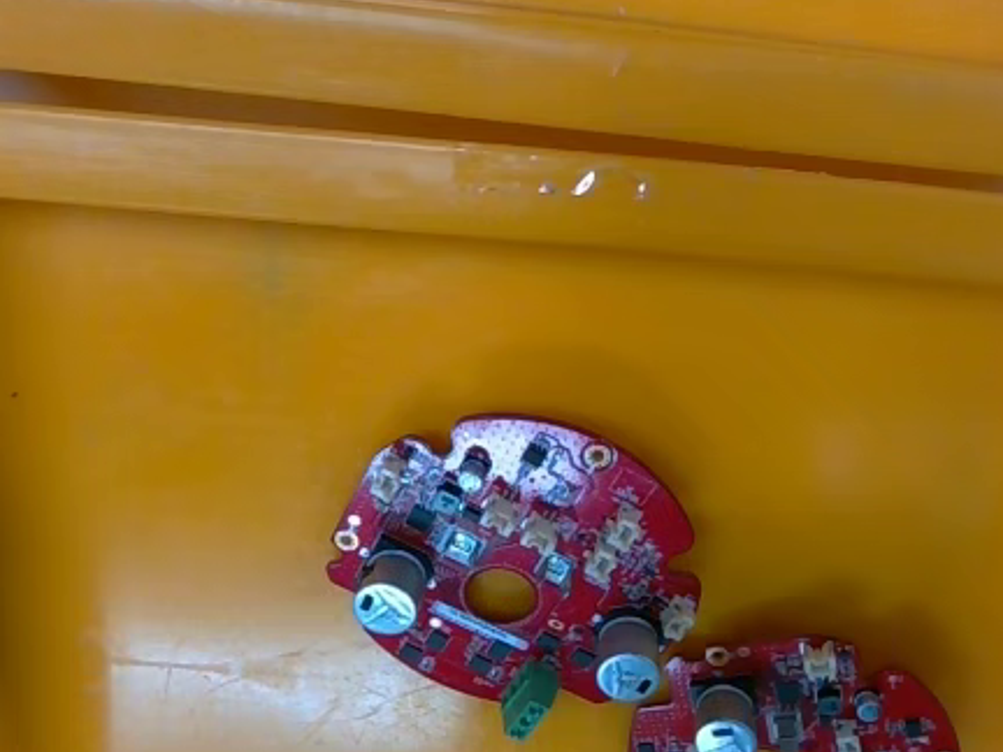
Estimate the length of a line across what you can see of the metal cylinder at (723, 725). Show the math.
True size: about 1.4 cm
Opposite edges: (697, 725), (753, 725)
Size in pixels = 753 - 697 = 56 px
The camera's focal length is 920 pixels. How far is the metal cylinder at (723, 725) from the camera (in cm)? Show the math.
Depth = focal length * true size / size in pixels = 920 * 1.4 / 56 = 23.0 cm
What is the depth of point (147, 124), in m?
0.143
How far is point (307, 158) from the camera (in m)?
0.145
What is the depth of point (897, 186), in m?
0.146
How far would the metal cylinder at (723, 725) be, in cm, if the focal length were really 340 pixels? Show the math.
Depth = focal length * true size / size in pixels = 340 * 1.4 / 56 = 8.5 cm
